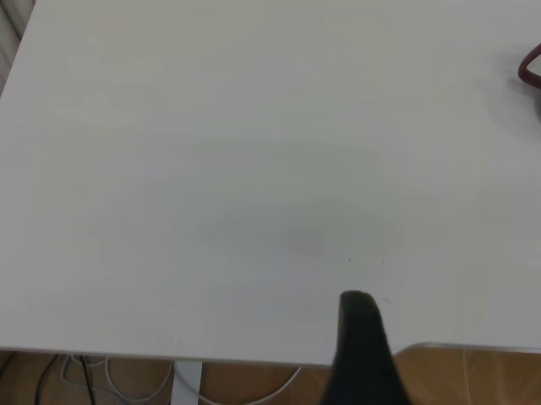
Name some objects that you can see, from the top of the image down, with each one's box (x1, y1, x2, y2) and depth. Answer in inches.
black cable: [35, 354, 58, 405]; 50.9 in
white cable: [60, 356, 129, 405]; 50.6 in

